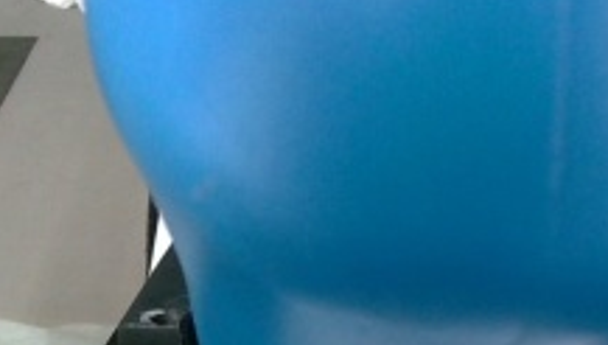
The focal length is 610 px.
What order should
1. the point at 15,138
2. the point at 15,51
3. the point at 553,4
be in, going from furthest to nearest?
the point at 15,51 > the point at 15,138 > the point at 553,4

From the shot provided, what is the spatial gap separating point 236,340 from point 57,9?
5.948 ft

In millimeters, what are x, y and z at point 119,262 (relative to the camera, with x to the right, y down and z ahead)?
(-333, 163, 1092)

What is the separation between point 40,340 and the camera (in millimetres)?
431

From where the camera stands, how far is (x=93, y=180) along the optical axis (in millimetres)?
1237

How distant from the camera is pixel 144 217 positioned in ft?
3.817

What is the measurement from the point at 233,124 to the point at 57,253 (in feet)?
3.827

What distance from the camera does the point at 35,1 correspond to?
171.8 centimetres

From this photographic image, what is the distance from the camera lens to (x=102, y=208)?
1182 millimetres

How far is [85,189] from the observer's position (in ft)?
4.007

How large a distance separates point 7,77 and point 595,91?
1.626 meters

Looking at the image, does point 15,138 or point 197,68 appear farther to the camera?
point 15,138

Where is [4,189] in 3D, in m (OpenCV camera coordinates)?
(-0.598, 0.036, 1.225)

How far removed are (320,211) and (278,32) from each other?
12 mm

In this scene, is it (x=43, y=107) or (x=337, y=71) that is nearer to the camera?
(x=337, y=71)

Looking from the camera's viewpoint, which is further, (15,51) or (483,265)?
(15,51)

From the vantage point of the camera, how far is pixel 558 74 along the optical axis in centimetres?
3.9

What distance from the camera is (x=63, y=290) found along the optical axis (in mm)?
1055

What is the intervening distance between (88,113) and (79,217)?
1.012 feet

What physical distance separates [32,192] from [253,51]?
1.292 meters

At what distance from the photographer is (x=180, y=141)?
0.144 ft

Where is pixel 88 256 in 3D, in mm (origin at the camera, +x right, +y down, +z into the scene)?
(-392, 154, 1104)

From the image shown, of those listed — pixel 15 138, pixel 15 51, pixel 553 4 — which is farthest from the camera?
pixel 15 51
